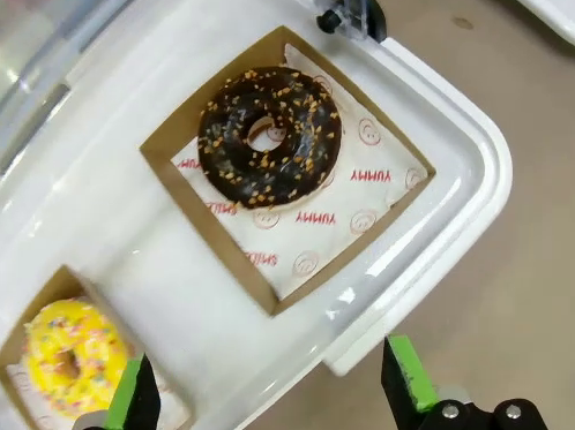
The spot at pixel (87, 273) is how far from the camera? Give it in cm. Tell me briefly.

Approximately 29.0 cm.

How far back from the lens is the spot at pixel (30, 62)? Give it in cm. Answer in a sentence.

It's 10.6 cm away.

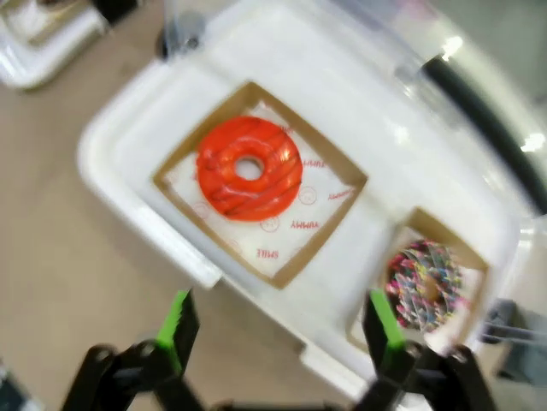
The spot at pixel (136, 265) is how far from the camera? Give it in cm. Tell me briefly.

Approximately 26.2 cm.

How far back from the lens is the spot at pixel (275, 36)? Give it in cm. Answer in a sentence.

It's 30.2 cm away.

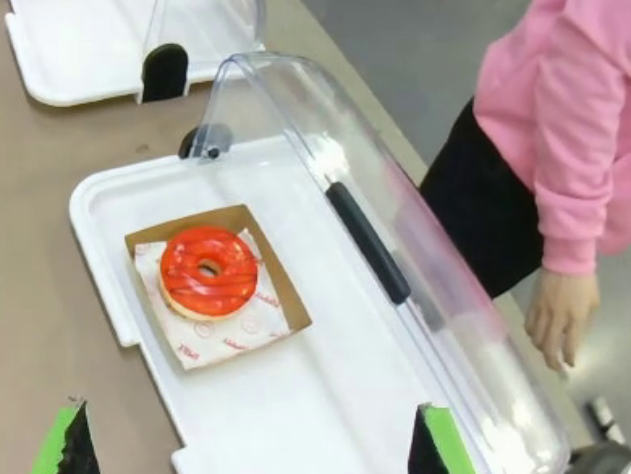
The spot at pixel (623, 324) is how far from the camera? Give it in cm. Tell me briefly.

Approximately 210.9 cm.

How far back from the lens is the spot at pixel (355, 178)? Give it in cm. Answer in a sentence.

It's 43.1 cm away.

